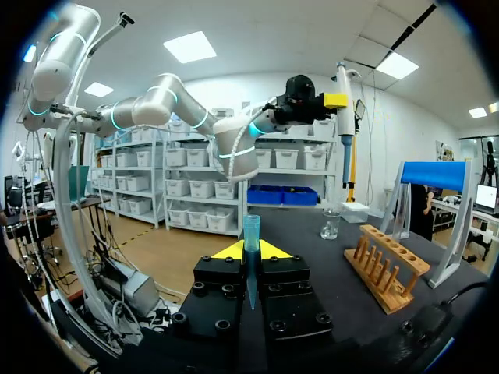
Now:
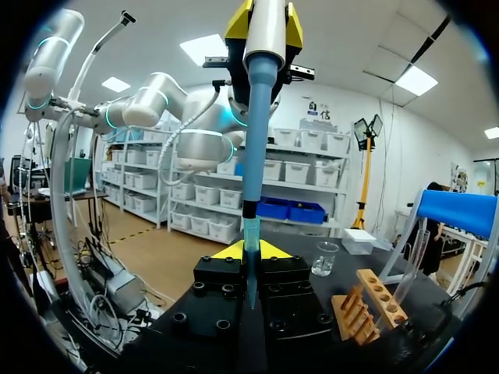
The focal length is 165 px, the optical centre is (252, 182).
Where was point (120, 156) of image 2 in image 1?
[110, 161]
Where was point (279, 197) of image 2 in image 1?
[272, 184]
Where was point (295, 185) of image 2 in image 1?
[287, 171]
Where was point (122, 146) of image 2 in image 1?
[110, 151]
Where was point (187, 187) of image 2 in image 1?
[181, 183]
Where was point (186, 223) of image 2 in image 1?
[184, 219]
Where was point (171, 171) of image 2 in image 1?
[164, 170]
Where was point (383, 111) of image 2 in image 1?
[365, 96]
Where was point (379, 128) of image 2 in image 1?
[362, 111]
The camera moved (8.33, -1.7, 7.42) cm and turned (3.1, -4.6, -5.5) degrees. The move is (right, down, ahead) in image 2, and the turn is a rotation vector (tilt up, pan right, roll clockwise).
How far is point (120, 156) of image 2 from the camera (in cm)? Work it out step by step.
Match in image 1: (110, 161)
Lens distortion: too large to triangulate
Depth by eye ≈ 253.7 cm
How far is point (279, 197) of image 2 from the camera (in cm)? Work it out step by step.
Match in image 1: (272, 184)
Lens distortion: small
With the camera's turn undone = (272, 184) rotated by (-3.1, 4.6, 5.5) degrees = (285, 196)
Shift in x = 285 − 279 = 6 px, too small to triangulate
Depth by eye ≈ 240.2 cm
